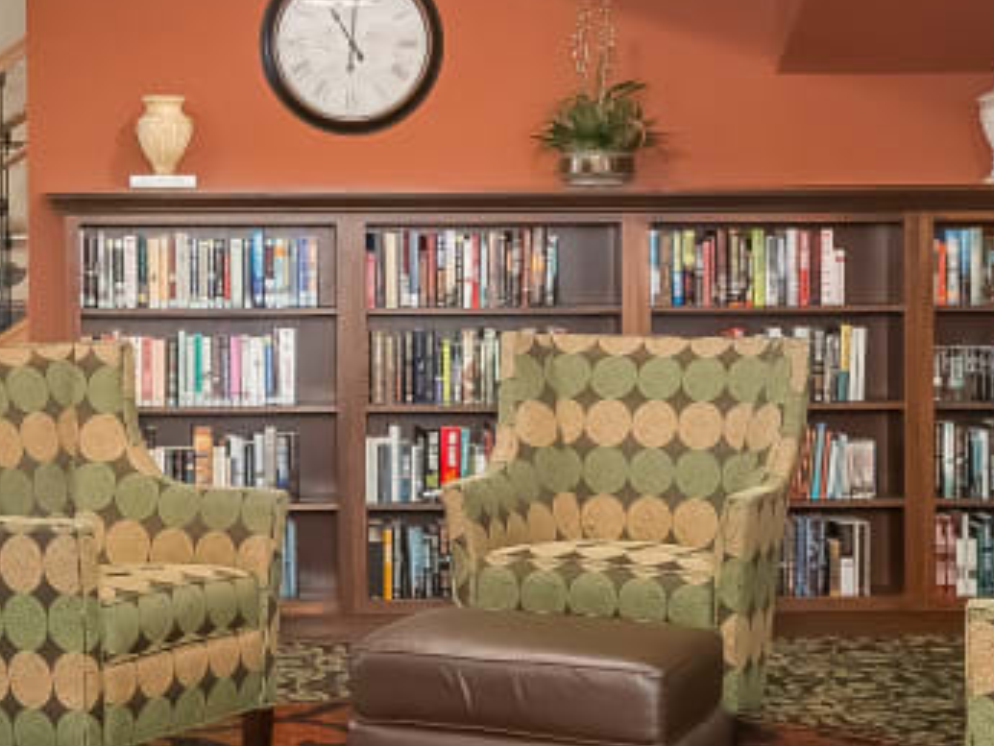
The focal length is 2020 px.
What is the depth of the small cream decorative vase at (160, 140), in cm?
710.5
